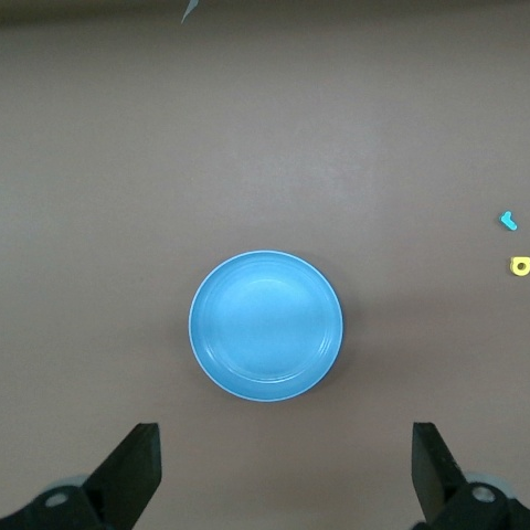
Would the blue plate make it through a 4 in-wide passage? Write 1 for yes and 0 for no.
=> 0
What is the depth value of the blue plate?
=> 22.5 in
